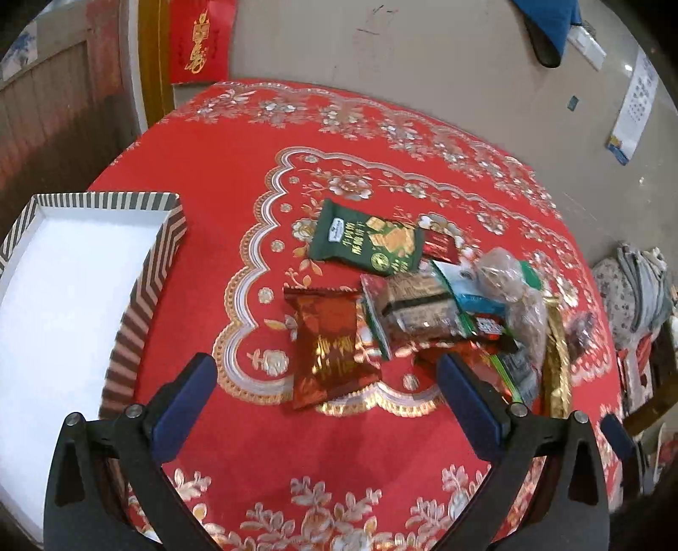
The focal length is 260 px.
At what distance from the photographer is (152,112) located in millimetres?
441

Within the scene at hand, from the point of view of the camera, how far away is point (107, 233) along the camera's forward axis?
0.563 feet

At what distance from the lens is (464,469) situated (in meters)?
0.132

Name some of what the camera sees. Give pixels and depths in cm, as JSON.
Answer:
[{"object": "red snack packet", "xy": [328, 339], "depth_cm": 14.0}]

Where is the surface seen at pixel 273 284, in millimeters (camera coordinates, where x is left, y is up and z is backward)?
(38, -4, -186)

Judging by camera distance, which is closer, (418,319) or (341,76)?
(418,319)

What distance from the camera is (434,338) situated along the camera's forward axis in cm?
17.5

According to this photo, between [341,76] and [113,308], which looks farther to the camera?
[341,76]

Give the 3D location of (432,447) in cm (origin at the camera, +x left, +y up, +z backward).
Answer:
(-7.2, -11.6, -14.1)

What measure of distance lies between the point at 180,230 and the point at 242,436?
15.4 cm

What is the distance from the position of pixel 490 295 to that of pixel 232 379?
20.0cm

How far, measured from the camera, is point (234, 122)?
0.309 meters

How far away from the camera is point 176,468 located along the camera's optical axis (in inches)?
4.14

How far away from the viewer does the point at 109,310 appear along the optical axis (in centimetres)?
14.2

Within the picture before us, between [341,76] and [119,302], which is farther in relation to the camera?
[341,76]

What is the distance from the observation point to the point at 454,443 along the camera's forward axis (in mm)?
144

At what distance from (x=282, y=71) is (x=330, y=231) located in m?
0.494

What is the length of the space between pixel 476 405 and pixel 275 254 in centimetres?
16.9
